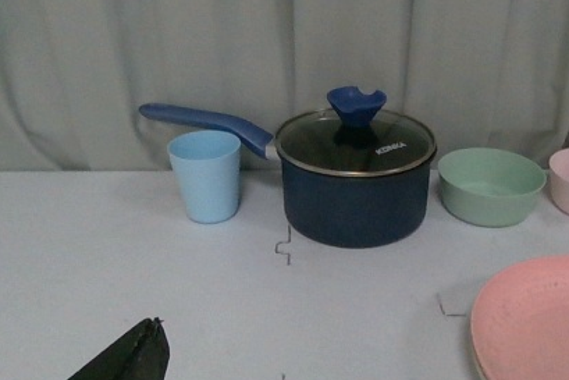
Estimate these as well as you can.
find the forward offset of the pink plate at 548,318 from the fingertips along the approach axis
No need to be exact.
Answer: 28 centimetres
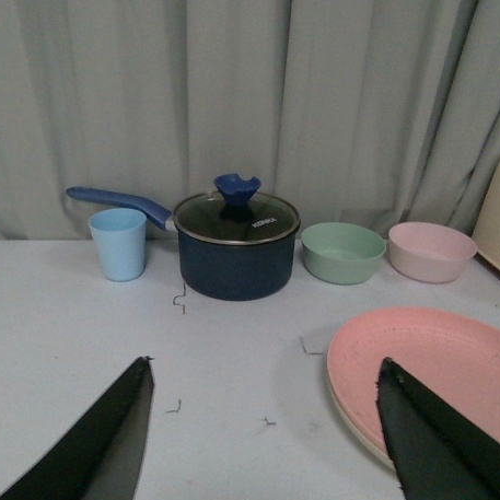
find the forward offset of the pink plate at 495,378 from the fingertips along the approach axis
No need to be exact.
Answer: 24 centimetres
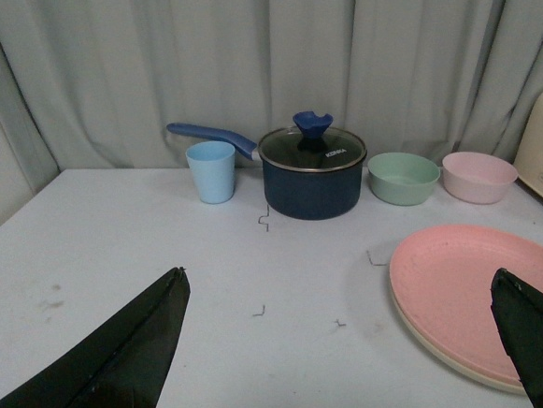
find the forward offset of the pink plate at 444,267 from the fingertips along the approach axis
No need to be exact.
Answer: 28 centimetres
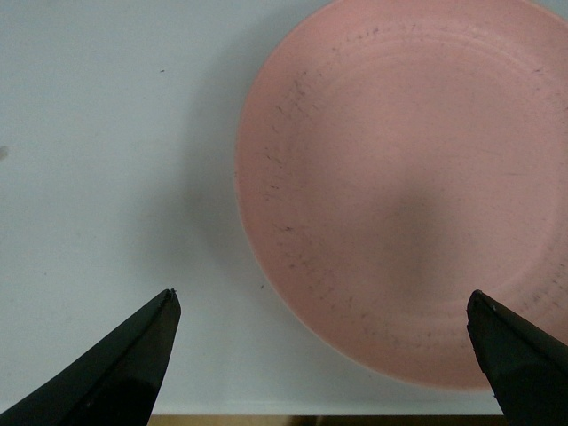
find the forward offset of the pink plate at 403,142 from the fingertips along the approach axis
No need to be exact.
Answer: 13 centimetres
